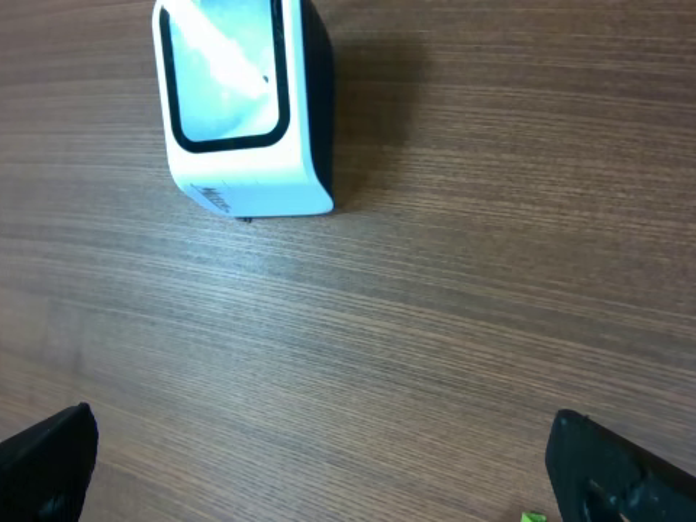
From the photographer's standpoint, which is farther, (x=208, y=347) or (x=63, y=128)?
(x=63, y=128)

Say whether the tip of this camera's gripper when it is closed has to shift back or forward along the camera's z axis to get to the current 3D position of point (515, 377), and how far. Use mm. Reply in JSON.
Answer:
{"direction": "forward", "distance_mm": 156}

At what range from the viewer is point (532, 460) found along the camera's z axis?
243mm

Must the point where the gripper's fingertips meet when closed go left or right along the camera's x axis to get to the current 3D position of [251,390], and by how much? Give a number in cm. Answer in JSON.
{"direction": "left", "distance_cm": 5.6}

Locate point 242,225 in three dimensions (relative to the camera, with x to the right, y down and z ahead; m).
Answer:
(-0.071, -0.024, 0.312)

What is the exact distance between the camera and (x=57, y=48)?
394 mm

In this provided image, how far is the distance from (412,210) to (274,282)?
9.7 centimetres

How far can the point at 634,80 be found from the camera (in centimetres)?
25.1

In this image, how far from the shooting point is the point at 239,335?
0.302 metres

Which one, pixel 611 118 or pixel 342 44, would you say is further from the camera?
pixel 342 44

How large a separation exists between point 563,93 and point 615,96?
0.082 ft

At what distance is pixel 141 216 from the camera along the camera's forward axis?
1.116 ft

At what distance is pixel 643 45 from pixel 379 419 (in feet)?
0.803

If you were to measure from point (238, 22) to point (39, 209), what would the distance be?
25.8 centimetres

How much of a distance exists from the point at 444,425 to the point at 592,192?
0.478 ft

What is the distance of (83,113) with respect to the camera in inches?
14.70

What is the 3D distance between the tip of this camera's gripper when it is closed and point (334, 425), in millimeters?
192

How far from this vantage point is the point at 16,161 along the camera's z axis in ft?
1.285

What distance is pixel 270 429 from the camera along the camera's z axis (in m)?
0.288

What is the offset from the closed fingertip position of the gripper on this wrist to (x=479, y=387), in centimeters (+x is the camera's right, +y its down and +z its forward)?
(7.5, 3.3, 16.0)

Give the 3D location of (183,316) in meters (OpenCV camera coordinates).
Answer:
(-0.113, 0.038, 0.318)

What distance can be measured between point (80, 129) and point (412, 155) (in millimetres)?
277

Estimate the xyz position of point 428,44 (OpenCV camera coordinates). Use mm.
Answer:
(49, -132, 289)

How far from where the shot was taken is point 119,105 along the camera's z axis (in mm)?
362

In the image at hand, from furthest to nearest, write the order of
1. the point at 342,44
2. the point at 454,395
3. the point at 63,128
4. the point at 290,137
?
the point at 63,128 > the point at 342,44 > the point at 454,395 > the point at 290,137

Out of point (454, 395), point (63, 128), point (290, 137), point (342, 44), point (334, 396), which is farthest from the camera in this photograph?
point (63, 128)

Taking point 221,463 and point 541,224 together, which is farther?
point 221,463
